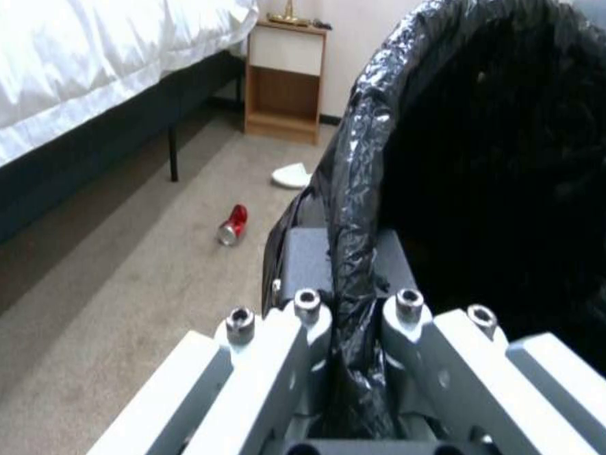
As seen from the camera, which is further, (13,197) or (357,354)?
(13,197)

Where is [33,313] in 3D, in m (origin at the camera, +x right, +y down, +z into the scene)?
(-0.591, 0.141, 0.728)

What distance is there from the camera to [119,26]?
2.362ft

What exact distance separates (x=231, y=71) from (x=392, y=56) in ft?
5.932

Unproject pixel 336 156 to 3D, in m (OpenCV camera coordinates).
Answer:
(0.011, -0.017, 0.108)

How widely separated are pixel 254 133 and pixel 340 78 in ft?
2.094

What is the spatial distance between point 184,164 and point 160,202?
0.289 m

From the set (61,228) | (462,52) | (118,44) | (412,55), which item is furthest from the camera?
(61,228)

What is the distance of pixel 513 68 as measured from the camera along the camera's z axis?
0.510ft

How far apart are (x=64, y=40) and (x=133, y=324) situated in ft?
1.459

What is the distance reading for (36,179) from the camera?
24.42 inches

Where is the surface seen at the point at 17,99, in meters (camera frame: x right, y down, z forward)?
(-0.430, -0.144, 0.497)

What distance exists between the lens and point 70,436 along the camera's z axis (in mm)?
556

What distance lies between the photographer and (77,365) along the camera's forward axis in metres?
0.654

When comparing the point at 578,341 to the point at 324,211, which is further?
the point at 578,341

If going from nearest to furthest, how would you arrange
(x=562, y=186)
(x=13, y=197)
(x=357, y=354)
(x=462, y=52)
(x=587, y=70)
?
(x=357, y=354)
(x=462, y=52)
(x=587, y=70)
(x=562, y=186)
(x=13, y=197)

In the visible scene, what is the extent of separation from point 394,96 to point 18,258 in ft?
3.485

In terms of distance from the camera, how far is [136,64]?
2.622 ft

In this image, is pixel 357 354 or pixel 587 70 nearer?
pixel 357 354

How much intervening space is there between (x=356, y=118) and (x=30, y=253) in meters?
1.058

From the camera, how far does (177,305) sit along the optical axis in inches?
31.86

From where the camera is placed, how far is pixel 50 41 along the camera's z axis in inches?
21.45

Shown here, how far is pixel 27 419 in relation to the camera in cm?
56.6
